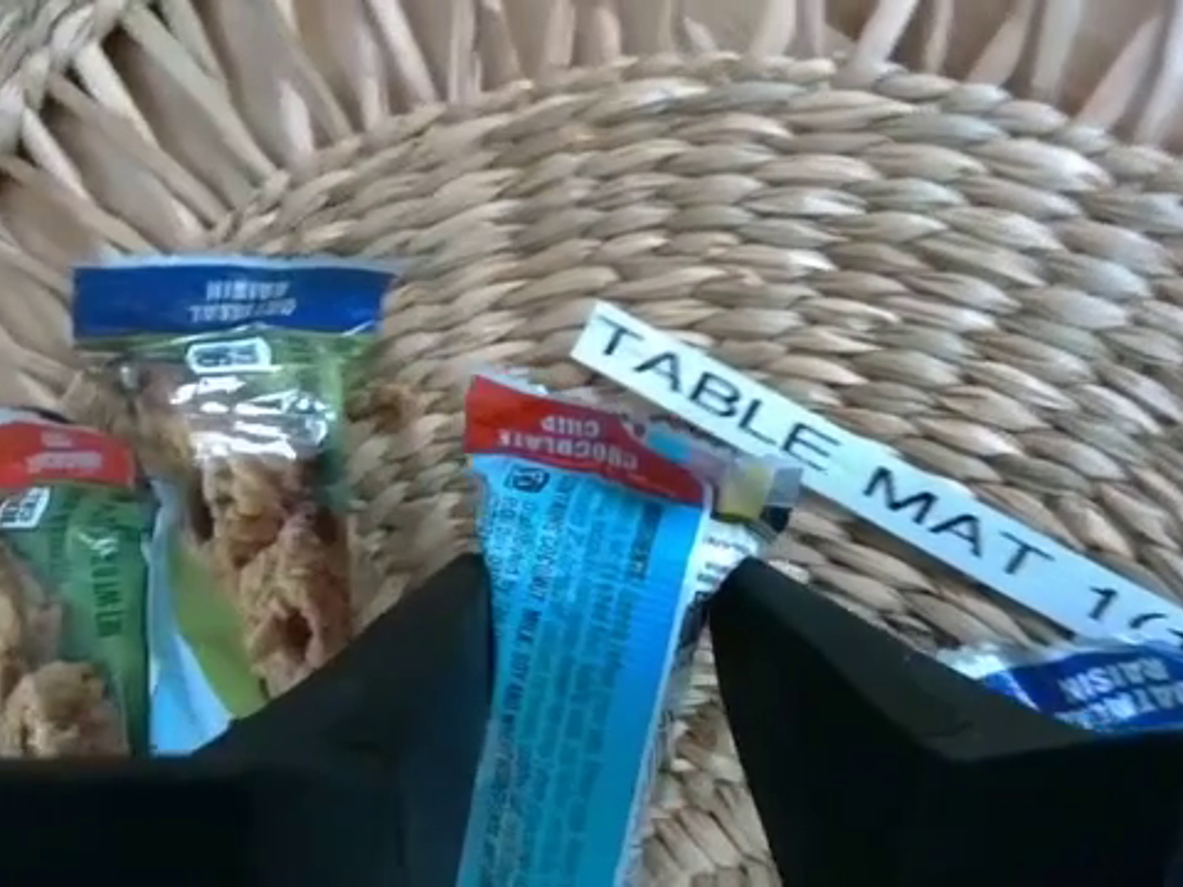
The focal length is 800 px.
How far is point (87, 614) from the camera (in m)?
0.118
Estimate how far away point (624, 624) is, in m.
0.098
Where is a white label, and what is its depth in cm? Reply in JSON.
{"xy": [861, 476], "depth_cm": 11.0}
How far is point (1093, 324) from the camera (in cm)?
10.2
